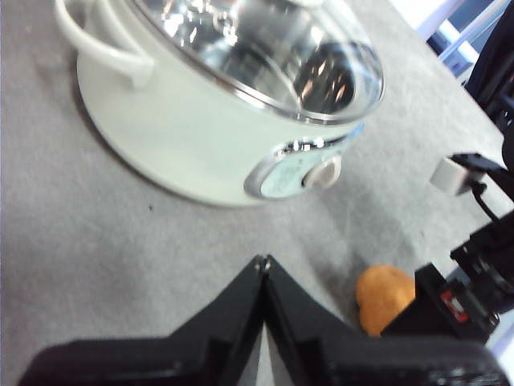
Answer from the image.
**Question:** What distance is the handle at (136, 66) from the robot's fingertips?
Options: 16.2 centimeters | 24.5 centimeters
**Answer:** 16.2 centimeters

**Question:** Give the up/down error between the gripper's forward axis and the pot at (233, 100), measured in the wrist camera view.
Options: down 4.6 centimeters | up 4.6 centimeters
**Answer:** up 4.6 centimeters

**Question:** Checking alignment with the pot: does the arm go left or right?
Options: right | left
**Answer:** left

